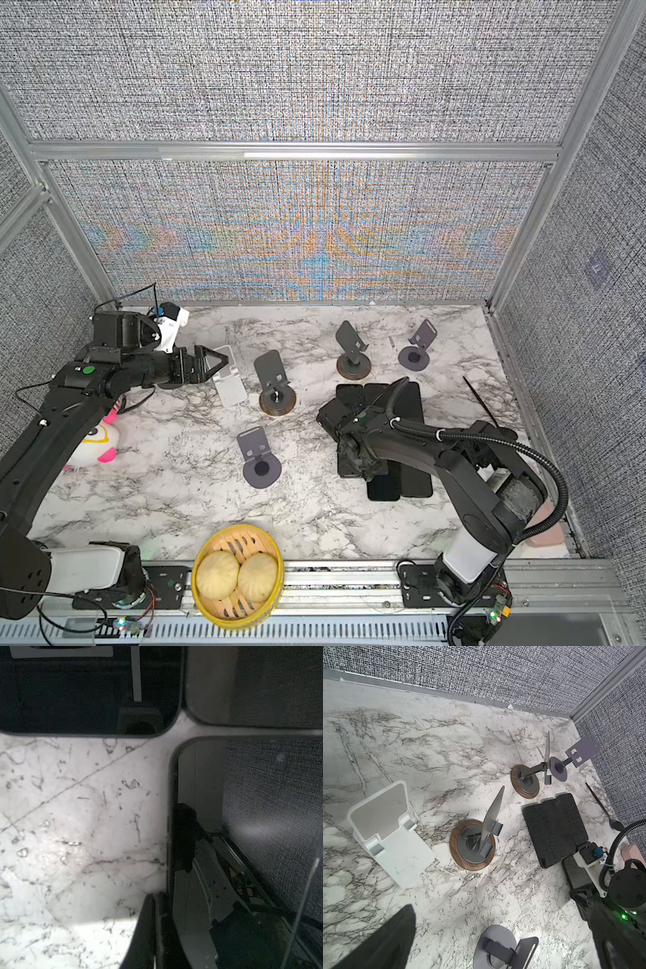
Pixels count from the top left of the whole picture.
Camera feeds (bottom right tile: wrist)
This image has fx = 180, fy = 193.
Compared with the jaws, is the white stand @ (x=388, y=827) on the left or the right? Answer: Left.
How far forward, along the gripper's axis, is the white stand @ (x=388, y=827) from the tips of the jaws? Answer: 150 mm.
